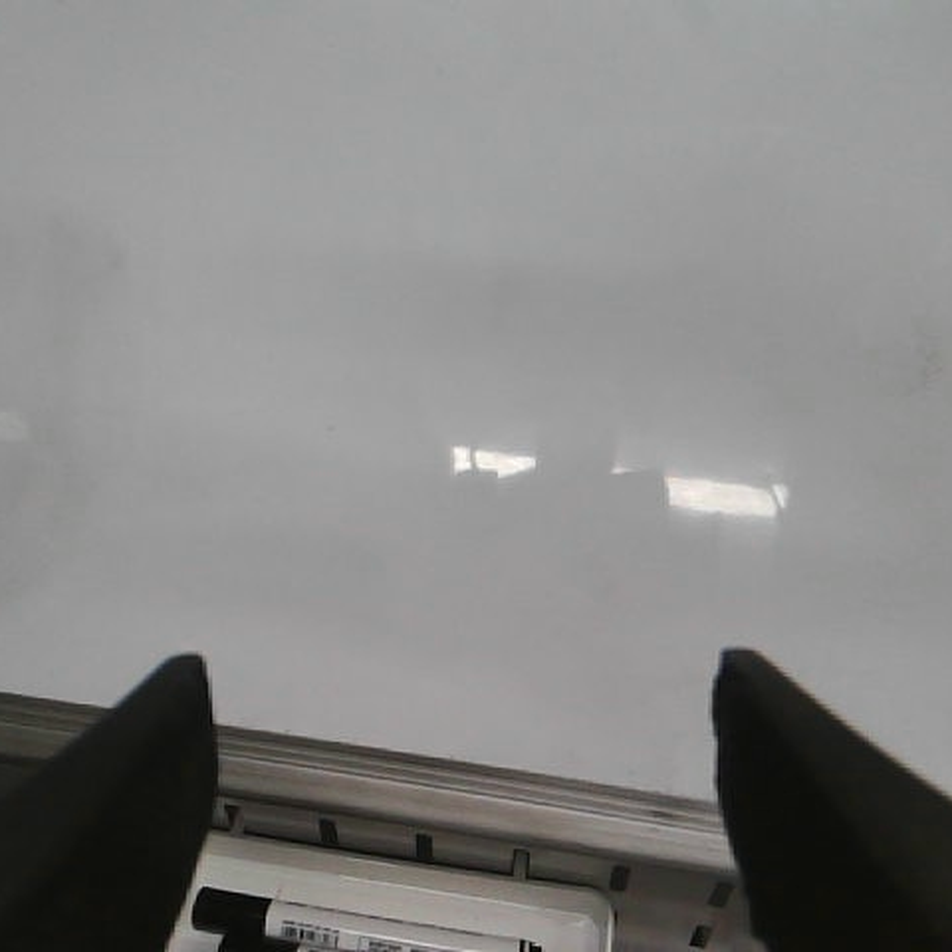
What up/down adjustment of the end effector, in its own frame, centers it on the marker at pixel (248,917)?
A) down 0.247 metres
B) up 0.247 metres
A
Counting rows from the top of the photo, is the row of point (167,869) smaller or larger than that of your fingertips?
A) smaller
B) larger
B
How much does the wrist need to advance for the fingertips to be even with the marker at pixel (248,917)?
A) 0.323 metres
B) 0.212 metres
B
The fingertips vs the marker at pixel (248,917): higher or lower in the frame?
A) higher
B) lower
A
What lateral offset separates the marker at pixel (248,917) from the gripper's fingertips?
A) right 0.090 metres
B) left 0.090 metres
B
